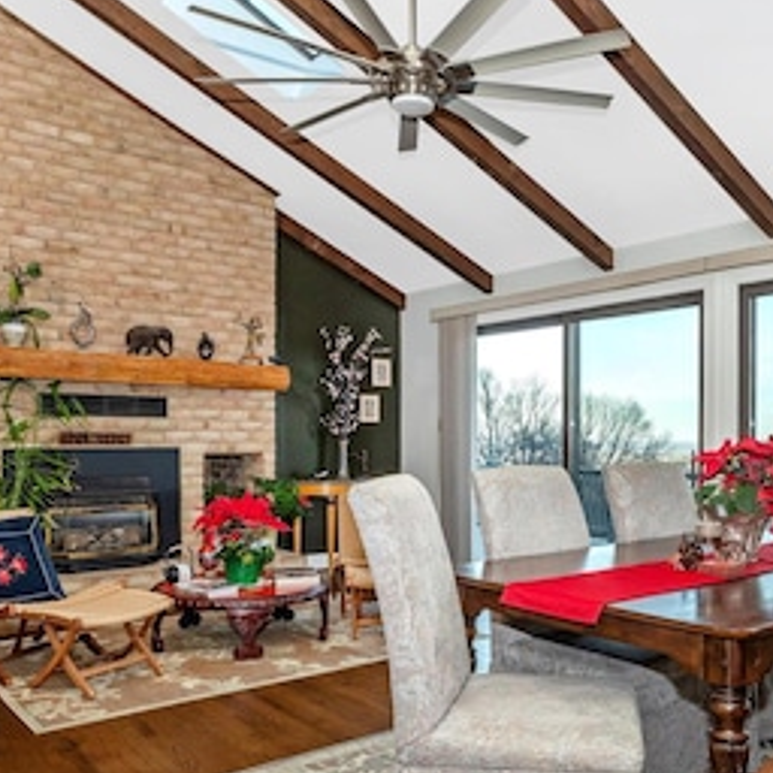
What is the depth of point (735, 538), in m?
2.568
